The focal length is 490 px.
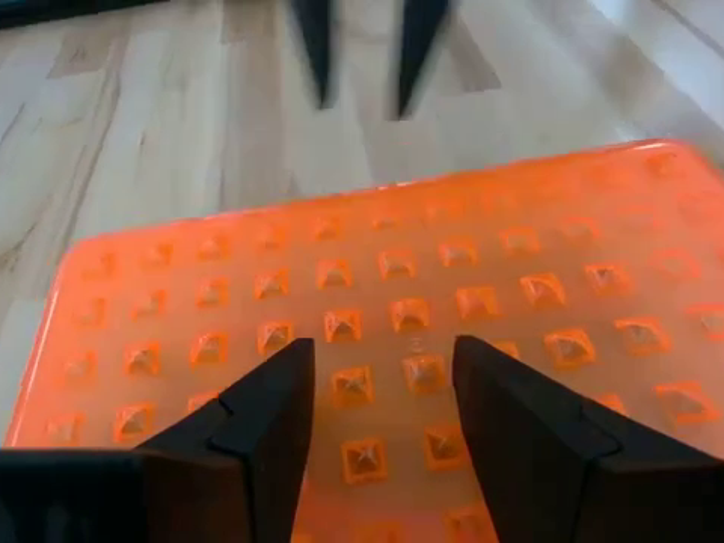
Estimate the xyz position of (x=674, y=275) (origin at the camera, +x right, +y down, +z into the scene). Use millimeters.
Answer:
(77, 1, 123)

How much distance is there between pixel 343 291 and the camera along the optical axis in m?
0.13

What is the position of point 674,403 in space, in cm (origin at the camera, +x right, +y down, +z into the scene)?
(6.4, 2.7, 10.2)

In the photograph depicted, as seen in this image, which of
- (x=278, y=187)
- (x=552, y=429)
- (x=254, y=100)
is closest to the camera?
(x=552, y=429)

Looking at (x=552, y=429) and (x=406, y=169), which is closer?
(x=552, y=429)

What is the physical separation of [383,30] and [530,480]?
0.35m

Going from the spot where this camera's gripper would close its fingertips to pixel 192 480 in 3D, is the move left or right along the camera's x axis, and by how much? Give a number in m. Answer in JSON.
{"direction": "left", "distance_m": 0.020}

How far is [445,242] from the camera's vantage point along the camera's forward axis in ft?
0.45

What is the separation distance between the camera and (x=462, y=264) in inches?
5.18

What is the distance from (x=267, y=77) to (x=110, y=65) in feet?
0.44

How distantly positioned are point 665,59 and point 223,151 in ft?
0.90

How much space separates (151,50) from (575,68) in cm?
30.3

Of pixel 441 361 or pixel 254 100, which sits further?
pixel 254 100

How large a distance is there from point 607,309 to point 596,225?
1.15 inches

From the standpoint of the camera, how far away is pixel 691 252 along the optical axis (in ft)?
0.42

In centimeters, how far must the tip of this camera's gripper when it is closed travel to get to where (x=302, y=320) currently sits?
2.7

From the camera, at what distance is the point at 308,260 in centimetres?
13.8

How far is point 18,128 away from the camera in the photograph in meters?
0.31

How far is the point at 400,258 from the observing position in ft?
0.44

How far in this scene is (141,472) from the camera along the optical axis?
0.109 ft

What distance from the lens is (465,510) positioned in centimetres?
9.7

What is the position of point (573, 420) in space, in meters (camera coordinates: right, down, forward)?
(0.029, 0.021, 0.068)

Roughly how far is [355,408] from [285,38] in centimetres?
33.0

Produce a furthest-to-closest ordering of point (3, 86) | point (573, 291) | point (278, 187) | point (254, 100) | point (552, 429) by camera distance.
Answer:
point (3, 86) → point (254, 100) → point (278, 187) → point (573, 291) → point (552, 429)

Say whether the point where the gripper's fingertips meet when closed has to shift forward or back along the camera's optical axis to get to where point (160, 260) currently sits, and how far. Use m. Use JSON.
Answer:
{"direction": "forward", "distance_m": 0.034}

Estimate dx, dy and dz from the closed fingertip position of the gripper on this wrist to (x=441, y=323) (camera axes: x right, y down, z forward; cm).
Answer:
(1.4, -0.7, 1.1)

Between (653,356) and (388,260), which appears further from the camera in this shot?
(388,260)
